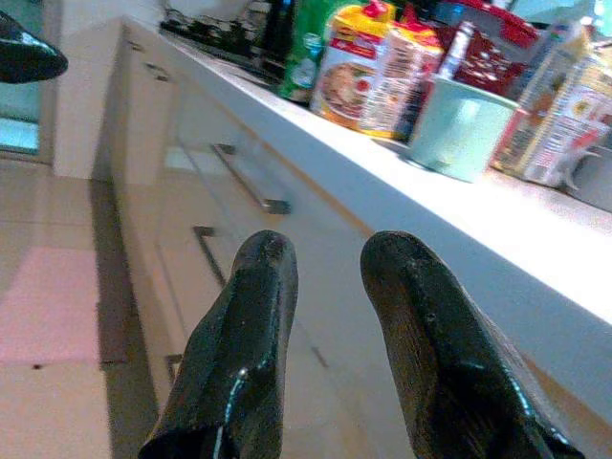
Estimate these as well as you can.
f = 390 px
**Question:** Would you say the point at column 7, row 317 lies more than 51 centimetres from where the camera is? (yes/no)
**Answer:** Yes.

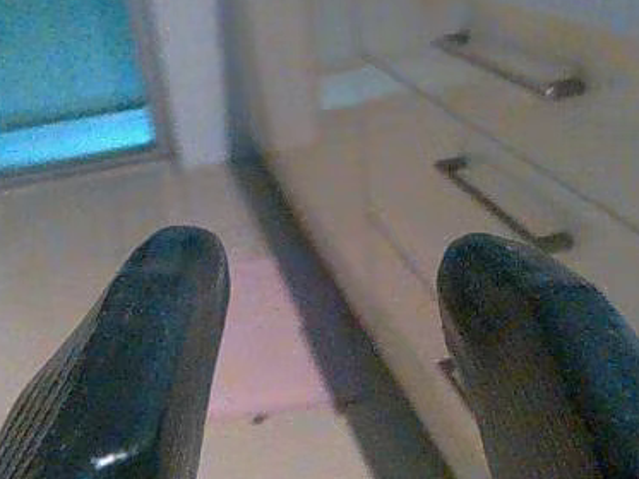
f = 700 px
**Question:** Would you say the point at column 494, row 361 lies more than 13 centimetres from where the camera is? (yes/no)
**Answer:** No.

